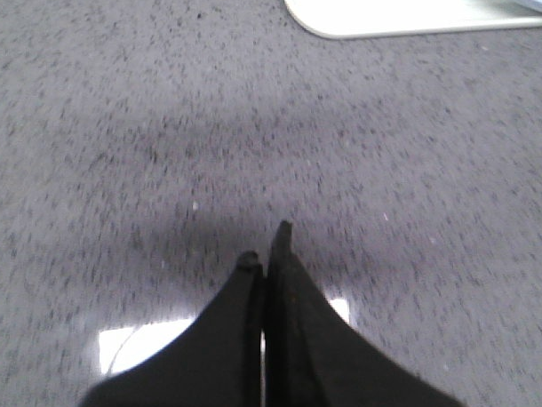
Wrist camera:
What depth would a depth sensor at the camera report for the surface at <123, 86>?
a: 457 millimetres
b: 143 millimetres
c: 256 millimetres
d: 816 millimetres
c
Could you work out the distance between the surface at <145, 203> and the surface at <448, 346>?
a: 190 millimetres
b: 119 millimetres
a
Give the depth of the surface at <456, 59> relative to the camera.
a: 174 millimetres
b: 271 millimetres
b
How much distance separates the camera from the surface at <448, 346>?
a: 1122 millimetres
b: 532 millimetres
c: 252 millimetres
c
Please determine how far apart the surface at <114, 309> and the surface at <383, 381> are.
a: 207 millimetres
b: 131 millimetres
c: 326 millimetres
a
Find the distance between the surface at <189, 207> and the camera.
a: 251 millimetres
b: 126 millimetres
a
